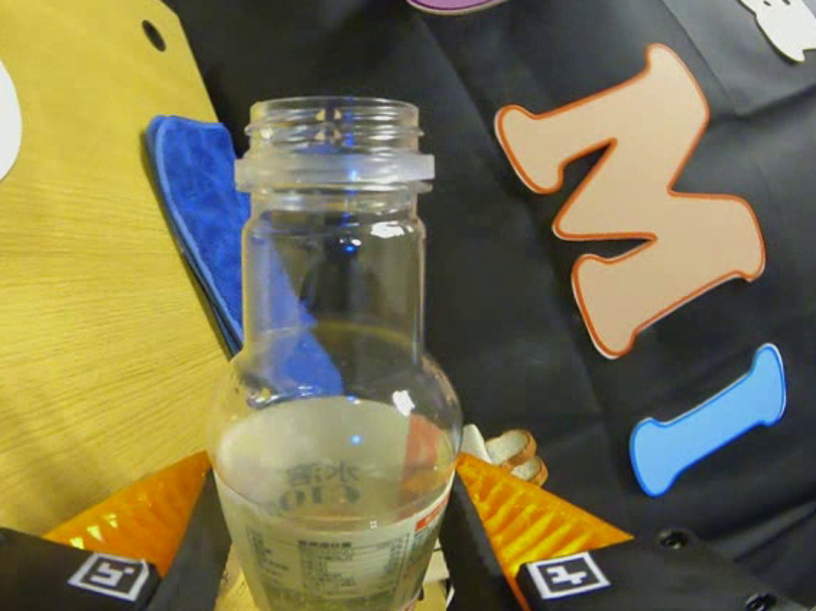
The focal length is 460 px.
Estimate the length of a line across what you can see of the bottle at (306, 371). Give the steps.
Physical span ≈ 5.0 cm
Opposite edges: (228, 371), (441, 371)
Span in the image = 441 − 228 = 213 px
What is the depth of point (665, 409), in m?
0.506
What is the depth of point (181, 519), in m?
0.093
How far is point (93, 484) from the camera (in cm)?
18.2
